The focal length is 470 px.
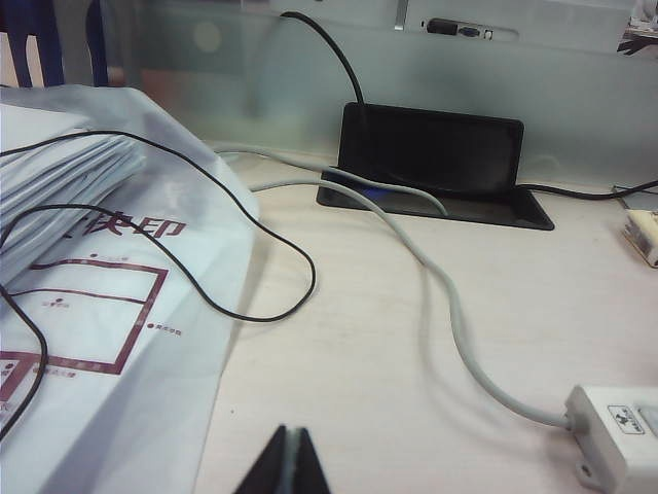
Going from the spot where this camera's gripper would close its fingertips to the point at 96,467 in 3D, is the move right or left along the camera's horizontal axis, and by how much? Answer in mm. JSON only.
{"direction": "left", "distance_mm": 107}

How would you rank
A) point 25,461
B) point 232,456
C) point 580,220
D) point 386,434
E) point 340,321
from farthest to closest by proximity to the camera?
1. point 580,220
2. point 340,321
3. point 386,434
4. point 232,456
5. point 25,461

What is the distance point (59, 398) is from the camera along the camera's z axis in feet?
0.784

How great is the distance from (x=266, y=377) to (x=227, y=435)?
4.6 cm

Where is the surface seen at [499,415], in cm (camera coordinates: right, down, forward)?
(9.9, 10.2, 28.8)

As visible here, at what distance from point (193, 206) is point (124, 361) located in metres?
0.175

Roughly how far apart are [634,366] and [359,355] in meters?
0.199

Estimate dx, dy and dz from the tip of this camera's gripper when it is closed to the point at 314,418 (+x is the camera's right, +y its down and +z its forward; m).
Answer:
(-0.005, 0.061, 0.178)

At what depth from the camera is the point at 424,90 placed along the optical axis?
0.586 m

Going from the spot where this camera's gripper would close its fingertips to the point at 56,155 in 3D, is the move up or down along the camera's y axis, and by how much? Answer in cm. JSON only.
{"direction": "up", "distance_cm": 10.6}

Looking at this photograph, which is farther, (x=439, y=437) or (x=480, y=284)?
(x=480, y=284)

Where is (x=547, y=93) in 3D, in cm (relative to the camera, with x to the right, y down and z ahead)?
(25.9, -19.1, 57.9)

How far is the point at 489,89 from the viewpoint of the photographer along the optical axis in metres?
0.582

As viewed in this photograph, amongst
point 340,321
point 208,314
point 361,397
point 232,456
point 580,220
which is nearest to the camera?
point 232,456

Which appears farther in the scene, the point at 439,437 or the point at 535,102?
the point at 535,102

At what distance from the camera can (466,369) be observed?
318mm

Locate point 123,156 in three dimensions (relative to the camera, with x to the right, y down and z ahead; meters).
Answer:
(-0.182, -0.078, 0.399)

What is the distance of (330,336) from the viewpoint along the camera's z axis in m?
0.333

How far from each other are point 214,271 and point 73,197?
11.6 centimetres

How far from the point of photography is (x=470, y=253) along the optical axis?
1.482ft

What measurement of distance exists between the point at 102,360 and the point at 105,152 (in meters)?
0.189

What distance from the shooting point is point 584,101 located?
1.907ft

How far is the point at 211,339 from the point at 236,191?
161 millimetres

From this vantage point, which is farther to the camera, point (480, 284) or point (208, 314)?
point (480, 284)

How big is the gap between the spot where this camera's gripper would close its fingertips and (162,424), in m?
0.190

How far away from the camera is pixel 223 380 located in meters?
0.291

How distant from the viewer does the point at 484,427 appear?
279 mm
